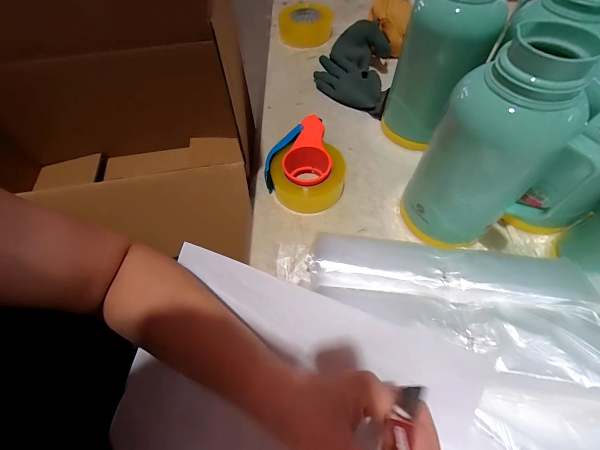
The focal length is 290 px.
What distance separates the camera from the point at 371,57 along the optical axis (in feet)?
2.275

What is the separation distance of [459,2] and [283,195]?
35.6cm

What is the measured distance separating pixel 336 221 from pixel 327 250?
0.094 metres

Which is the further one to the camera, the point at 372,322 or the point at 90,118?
the point at 90,118

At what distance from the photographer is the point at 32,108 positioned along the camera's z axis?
2.856 feet

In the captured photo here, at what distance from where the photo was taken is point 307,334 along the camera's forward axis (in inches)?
12.38

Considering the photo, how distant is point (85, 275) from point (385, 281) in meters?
0.319

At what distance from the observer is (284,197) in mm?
473

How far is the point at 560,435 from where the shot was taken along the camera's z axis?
0.266 meters

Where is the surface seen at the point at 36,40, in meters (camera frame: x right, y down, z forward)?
(-0.730, -0.510, 0.809)

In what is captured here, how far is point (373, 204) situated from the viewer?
1.610 feet

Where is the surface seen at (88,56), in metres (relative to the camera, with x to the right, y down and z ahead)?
(-0.563, -0.449, 0.778)

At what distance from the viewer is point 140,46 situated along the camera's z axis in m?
0.703

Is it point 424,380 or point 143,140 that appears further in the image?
point 143,140

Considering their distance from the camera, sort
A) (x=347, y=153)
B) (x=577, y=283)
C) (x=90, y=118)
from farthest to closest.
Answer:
(x=90, y=118), (x=347, y=153), (x=577, y=283)

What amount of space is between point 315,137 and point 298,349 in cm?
34.3

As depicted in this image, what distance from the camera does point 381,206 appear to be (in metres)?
0.489

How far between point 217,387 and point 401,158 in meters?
0.457

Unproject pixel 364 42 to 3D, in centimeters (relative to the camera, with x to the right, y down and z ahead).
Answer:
(14.4, -40.7, 65.1)

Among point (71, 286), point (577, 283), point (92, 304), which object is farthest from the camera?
point (577, 283)

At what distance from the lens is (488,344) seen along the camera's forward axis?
0.956 ft

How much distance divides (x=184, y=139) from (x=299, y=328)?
0.827 meters

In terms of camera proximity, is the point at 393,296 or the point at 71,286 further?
the point at 393,296
